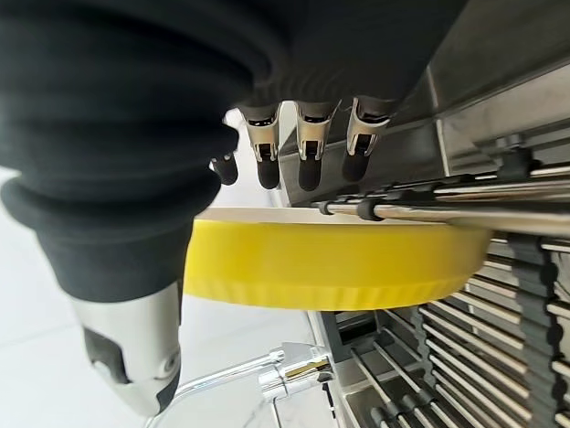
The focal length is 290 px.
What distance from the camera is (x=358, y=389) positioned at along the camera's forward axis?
0.37 m

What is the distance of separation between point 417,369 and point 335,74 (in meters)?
0.33

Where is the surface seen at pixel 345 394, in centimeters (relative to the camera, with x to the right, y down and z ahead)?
(7.9, 23.6, 36.8)

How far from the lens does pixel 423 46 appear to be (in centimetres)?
7.4

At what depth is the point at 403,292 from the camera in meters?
0.12

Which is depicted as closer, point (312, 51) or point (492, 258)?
point (312, 51)

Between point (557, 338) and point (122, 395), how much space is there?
0.646ft

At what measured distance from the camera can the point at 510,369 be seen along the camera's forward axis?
178 mm

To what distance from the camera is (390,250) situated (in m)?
0.12

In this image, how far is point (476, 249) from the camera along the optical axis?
13.5cm

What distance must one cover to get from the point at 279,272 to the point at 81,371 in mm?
539

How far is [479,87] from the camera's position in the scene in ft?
0.93

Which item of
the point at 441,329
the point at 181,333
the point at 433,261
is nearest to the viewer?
the point at 433,261

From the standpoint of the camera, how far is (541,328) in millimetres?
148

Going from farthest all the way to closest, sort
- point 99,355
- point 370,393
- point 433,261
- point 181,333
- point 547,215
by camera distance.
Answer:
point 181,333 > point 370,393 > point 433,261 > point 547,215 > point 99,355

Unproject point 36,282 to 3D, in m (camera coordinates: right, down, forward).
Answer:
(-0.400, 0.109, 0.438)

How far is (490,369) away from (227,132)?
9.44 inches

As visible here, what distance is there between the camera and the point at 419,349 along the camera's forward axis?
28.9 centimetres

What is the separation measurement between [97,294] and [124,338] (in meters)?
0.01

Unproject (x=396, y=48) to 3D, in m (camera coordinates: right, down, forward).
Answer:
(0.027, -0.039, 0.072)

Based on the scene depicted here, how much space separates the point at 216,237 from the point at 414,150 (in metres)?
0.33

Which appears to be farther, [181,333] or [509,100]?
[181,333]

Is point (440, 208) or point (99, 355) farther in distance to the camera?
point (440, 208)
